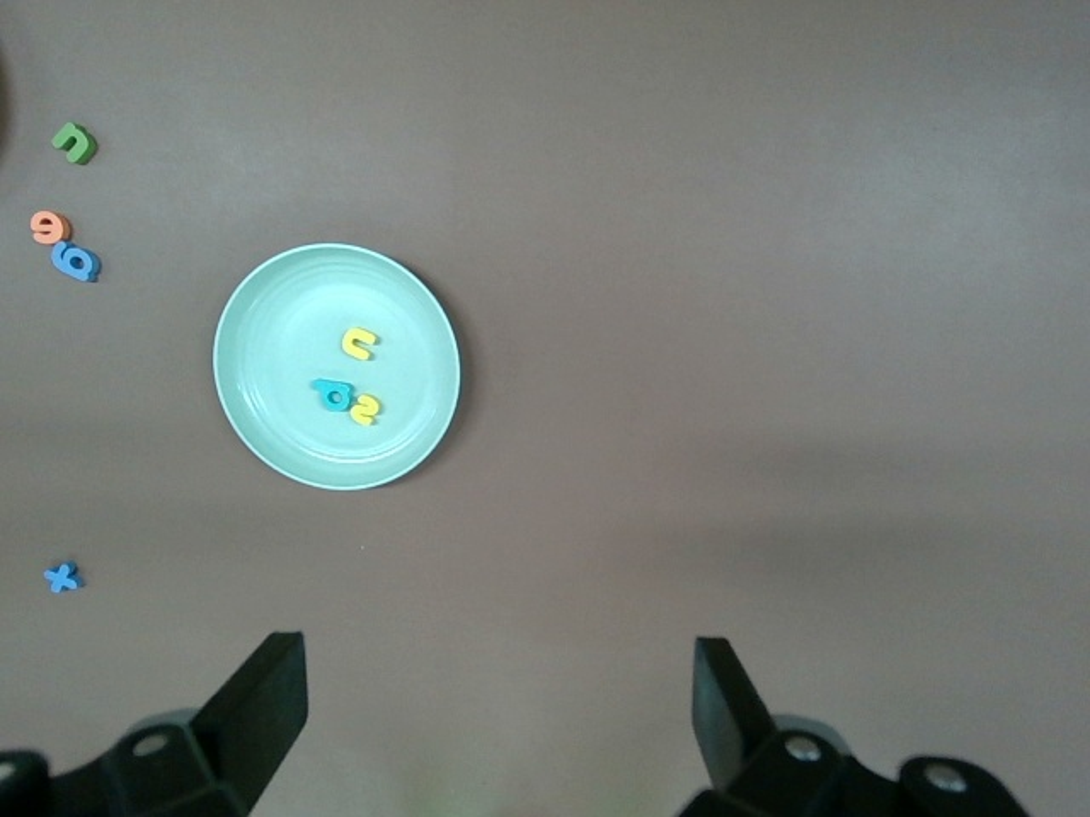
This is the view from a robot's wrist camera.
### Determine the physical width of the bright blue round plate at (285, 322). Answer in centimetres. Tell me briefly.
The real width of the bright blue round plate at (285, 322) is roughly 19.7 centimetres.

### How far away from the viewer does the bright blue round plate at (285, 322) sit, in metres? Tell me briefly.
The z-distance from the camera to the bright blue round plate at (285, 322) is 0.538 metres.

